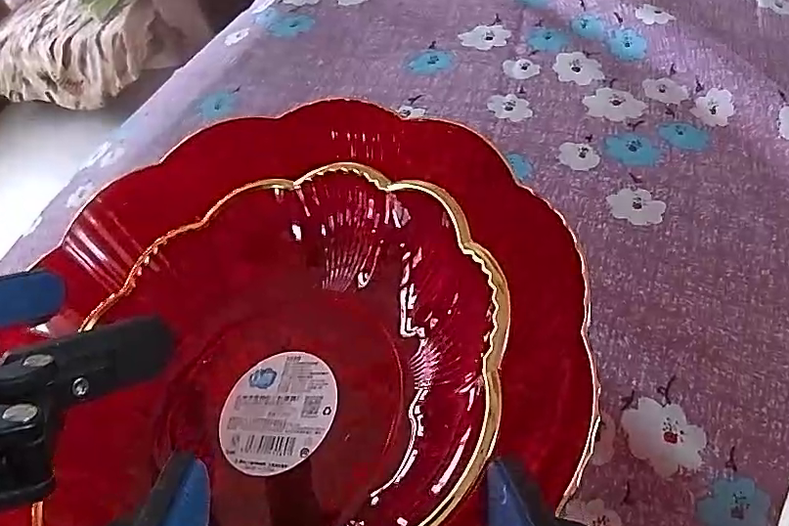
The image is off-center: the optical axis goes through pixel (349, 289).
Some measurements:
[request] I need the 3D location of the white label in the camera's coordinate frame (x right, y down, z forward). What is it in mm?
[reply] (-9, 22, 190)
